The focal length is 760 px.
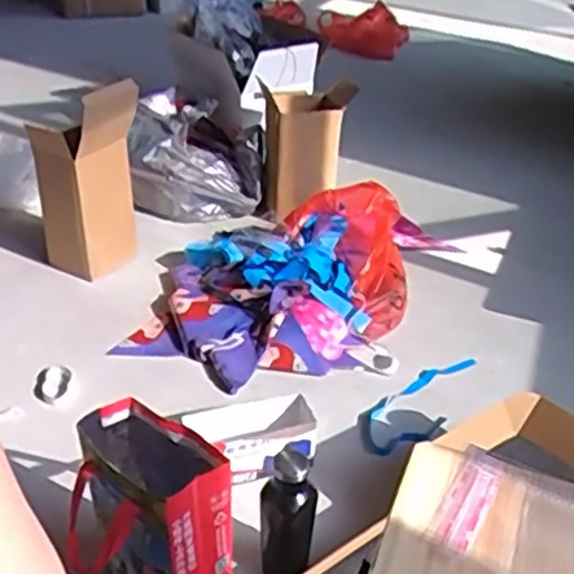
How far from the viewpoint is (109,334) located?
5.206 feet

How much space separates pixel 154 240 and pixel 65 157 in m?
0.342

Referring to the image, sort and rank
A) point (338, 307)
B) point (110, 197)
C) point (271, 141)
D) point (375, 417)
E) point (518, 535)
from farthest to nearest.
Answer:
point (271, 141), point (110, 197), point (338, 307), point (375, 417), point (518, 535)

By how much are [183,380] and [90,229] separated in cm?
45.4

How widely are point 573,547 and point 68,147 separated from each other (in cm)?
132.3

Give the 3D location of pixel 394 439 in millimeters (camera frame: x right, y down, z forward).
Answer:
(189, 269, 1327)

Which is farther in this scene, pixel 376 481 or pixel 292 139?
pixel 292 139

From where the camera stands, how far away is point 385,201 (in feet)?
5.460

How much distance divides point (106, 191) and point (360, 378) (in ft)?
2.430

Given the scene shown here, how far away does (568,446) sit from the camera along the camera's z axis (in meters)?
1.194

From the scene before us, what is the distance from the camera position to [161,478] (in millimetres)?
1006

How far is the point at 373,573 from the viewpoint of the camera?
1.630 ft

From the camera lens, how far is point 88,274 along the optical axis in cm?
172.3

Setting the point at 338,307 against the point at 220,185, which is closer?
the point at 338,307

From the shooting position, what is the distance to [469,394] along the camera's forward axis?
1.471 meters

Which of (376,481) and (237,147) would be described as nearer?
(376,481)

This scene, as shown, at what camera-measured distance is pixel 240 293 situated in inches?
63.48

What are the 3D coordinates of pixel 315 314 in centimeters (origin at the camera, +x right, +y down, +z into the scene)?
(5.7, 5.5, 152.4)

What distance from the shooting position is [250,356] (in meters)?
1.497

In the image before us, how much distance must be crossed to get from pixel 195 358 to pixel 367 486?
45.3cm

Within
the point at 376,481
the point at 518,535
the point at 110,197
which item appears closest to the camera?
the point at 518,535

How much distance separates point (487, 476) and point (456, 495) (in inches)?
1.14

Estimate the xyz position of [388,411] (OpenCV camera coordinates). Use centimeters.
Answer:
(18.6, 22.9, 139.0)
